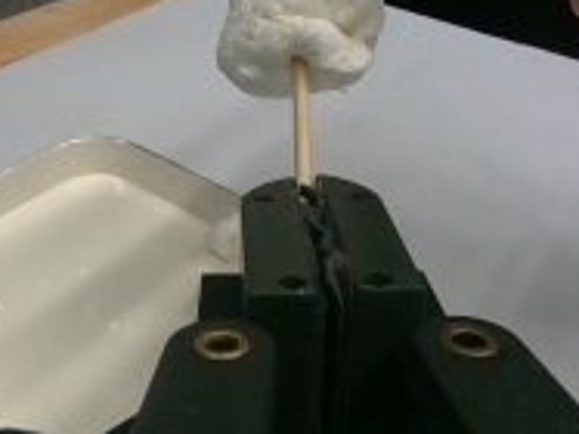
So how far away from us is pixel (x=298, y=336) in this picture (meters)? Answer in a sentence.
In this image, the depth of pixel (x=298, y=336) is roughly 0.081 m.
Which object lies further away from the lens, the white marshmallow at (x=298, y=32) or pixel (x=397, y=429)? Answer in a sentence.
Of the white marshmallow at (x=298, y=32) and pixel (x=397, y=429), the one farther from the camera is the white marshmallow at (x=298, y=32).
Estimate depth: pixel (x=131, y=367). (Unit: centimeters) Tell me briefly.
The camera sees pixel (x=131, y=367) at a depth of 24.4 cm.
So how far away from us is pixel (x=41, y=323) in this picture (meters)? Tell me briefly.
The distance from the camera to pixel (x=41, y=323) is 0.255 m.
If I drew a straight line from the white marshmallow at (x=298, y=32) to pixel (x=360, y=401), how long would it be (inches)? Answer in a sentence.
The Euclidean distance from the white marshmallow at (x=298, y=32) to pixel (x=360, y=401) measures 3.8 in.
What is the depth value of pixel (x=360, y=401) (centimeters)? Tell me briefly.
Along the camera's viewing axis, pixel (x=360, y=401) is 8.3 cm out.
